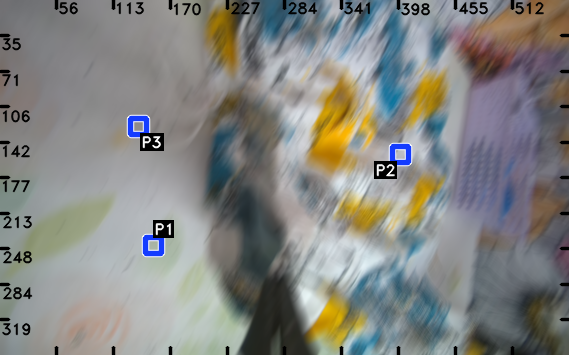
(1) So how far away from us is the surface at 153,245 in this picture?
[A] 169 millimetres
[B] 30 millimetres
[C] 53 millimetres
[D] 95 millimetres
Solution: [A] 169 millimetres
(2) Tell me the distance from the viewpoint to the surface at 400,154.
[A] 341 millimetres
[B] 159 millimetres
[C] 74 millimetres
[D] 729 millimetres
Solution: [A] 341 millimetres
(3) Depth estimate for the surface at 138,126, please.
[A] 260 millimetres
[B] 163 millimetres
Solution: [B] 163 millimetres
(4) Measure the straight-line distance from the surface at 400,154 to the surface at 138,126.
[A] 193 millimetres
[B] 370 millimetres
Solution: [B] 370 millimetres
